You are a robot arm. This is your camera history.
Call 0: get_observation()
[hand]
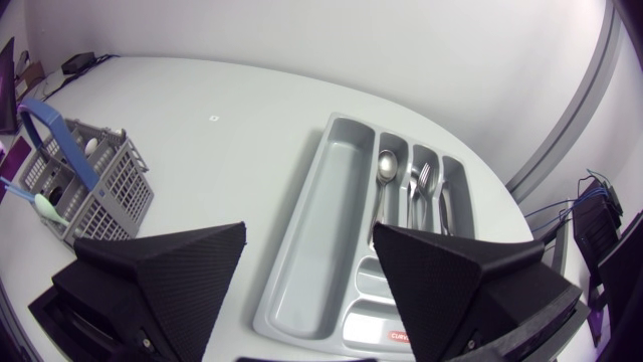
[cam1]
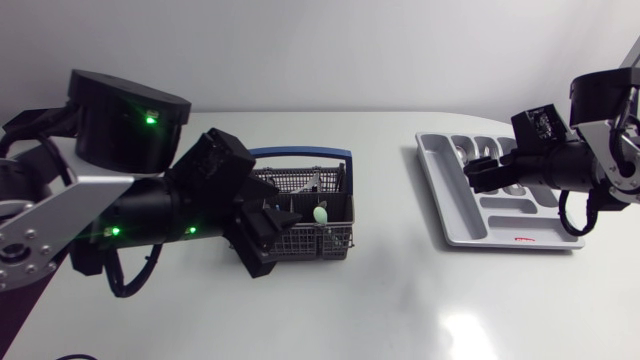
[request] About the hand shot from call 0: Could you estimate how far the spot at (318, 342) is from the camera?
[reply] approx. 0.184 m
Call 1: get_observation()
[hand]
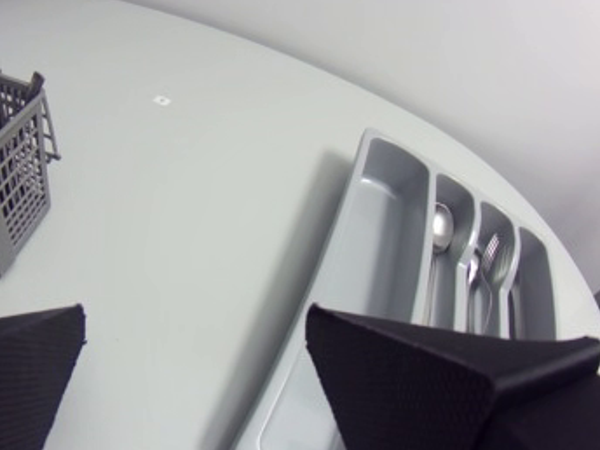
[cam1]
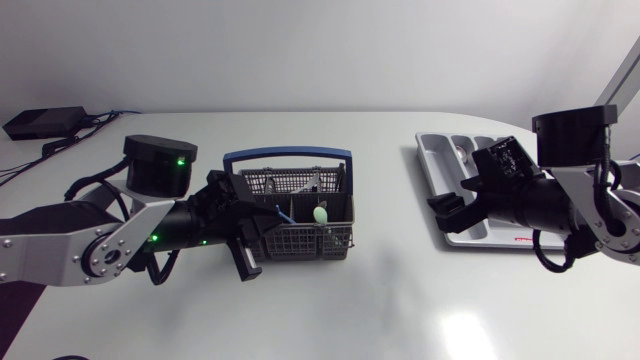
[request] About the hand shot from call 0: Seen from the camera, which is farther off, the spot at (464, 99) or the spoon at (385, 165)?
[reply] the spot at (464, 99)
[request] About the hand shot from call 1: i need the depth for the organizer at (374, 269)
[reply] approx. 0.375 m
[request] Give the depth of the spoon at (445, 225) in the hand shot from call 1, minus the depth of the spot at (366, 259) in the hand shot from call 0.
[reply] 0.183 m
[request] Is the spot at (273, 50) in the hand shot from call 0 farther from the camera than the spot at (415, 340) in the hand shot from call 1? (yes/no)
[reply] yes
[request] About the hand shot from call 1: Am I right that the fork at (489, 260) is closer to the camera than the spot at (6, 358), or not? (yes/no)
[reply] no
